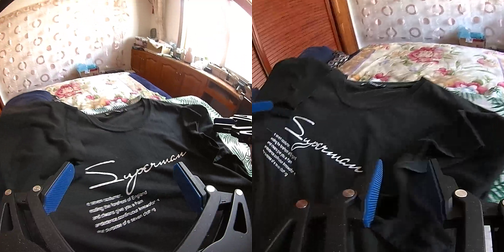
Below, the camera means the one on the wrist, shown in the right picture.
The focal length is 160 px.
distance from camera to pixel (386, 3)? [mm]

approximately 1642 millimeters

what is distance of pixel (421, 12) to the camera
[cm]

approximately 156.3 centimeters

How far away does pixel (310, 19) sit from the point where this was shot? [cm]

approximately 87.7 centimeters

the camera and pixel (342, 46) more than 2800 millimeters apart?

no

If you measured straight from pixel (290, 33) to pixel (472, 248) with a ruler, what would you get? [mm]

approximately 1131 millimeters

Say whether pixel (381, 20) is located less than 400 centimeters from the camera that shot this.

yes

